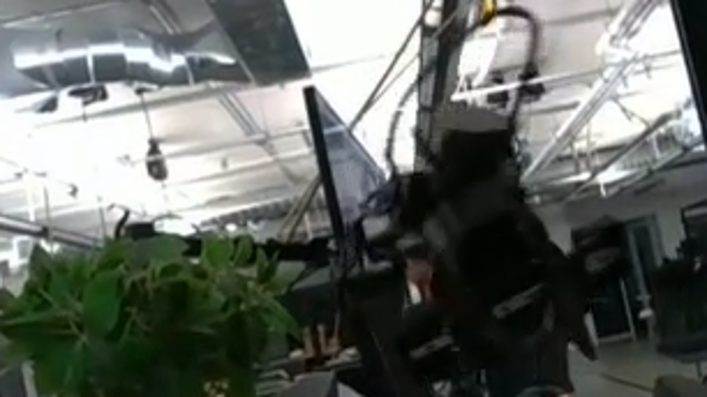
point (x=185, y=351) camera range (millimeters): 613
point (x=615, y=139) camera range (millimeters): 4699
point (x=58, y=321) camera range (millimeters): 590
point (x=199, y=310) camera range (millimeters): 621
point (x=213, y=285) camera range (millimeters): 634
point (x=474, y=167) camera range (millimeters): 505
